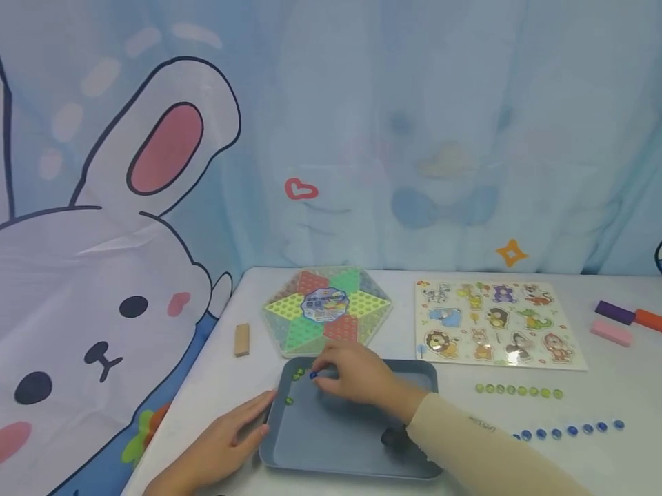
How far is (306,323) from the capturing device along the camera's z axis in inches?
27.80

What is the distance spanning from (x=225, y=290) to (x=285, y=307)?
0.150 m

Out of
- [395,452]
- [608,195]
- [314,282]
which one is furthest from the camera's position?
[314,282]

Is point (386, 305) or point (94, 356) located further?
point (386, 305)

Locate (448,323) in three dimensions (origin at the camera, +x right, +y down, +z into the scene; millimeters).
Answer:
(239, 171, 655)

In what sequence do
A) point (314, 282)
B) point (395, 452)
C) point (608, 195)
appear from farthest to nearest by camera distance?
point (314, 282), point (608, 195), point (395, 452)

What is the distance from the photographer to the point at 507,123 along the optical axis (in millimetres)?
496

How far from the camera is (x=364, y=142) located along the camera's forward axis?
0.583 metres

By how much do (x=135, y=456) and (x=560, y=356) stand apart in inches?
29.11

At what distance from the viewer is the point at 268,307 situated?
0.750m

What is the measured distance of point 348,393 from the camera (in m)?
0.484

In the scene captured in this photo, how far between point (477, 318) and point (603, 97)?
1.528 ft

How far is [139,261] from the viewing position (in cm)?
54.2

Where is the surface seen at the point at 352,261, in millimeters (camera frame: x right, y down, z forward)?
(54, 37, 804)

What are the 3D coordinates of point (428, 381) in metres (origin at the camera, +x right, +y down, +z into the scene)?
(0.171, 0.261, 0.565)

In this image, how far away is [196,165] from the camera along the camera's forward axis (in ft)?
1.976

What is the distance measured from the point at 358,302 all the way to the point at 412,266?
176 millimetres

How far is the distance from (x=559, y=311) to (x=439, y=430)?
1.397 ft

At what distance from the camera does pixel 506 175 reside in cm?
57.6

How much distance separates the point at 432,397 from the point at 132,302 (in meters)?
0.477

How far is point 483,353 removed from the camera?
58.9cm

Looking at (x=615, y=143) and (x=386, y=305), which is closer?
(x=615, y=143)

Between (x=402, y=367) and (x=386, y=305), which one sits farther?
(x=386, y=305)
